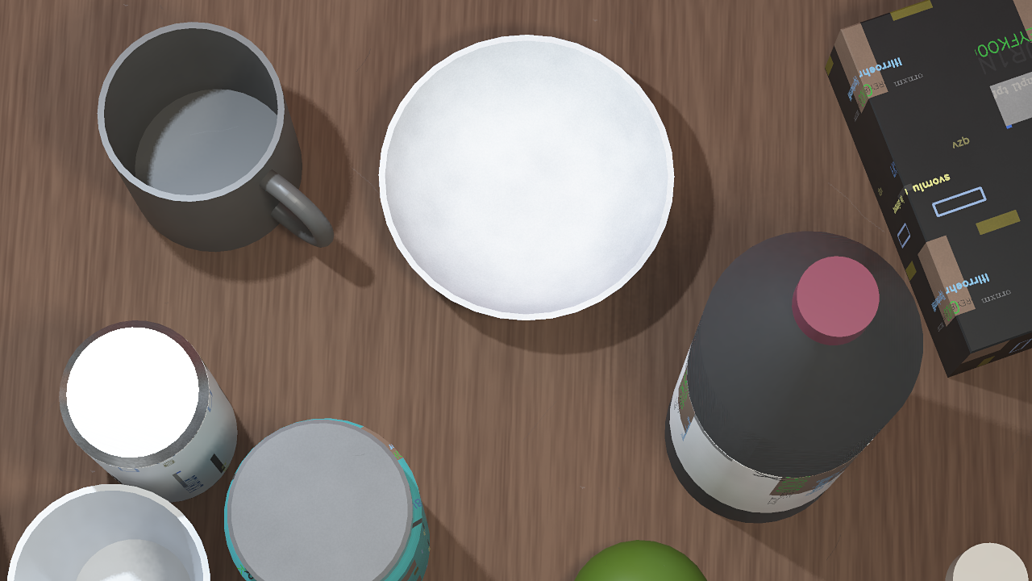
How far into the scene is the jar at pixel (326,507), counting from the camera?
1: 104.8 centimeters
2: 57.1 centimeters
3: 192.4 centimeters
1: 104.8 centimeters
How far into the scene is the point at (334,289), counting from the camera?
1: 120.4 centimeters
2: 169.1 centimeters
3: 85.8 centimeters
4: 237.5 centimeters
1: 120.4 centimeters
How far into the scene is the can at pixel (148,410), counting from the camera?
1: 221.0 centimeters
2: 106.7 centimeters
2: 106.7 centimeters
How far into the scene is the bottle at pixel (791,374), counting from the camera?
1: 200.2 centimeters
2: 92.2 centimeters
2: 92.2 centimeters
